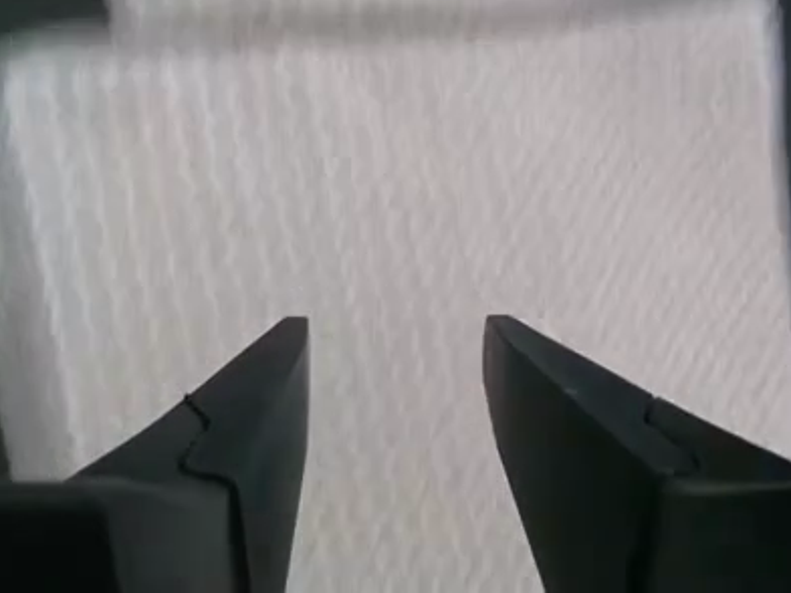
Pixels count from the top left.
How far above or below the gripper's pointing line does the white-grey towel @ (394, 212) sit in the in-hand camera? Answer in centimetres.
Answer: Up: 0.2cm
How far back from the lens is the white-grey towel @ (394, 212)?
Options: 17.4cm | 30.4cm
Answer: 17.4cm
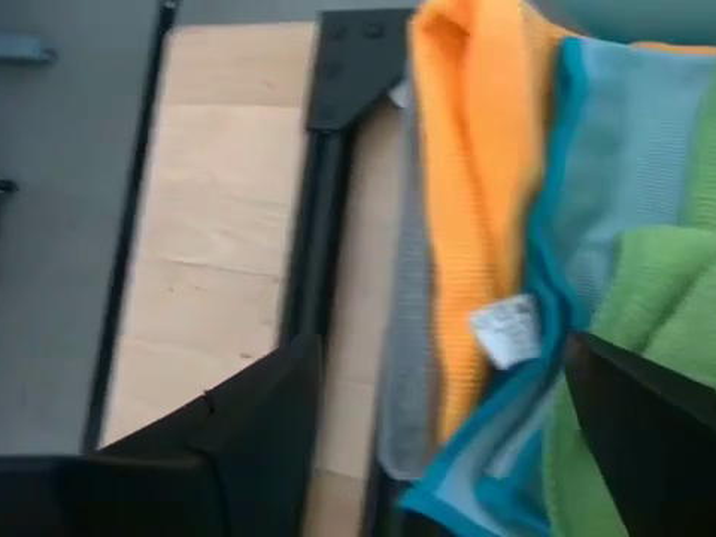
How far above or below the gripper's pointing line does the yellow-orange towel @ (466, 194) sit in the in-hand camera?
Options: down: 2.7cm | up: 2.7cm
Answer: up: 2.7cm
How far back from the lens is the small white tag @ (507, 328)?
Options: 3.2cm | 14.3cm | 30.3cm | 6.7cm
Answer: 14.3cm
